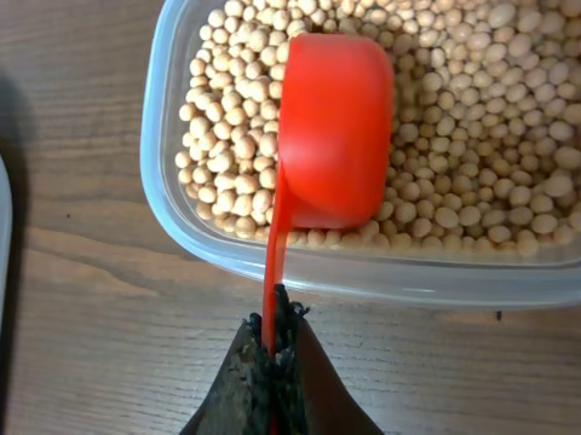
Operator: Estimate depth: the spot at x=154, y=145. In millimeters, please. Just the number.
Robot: 134
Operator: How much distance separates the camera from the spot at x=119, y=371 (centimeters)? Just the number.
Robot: 20.8
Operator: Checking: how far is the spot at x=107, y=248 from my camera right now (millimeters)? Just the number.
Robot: 218
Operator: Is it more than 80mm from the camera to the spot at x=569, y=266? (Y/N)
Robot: Y
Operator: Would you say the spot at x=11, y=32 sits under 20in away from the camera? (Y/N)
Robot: Y
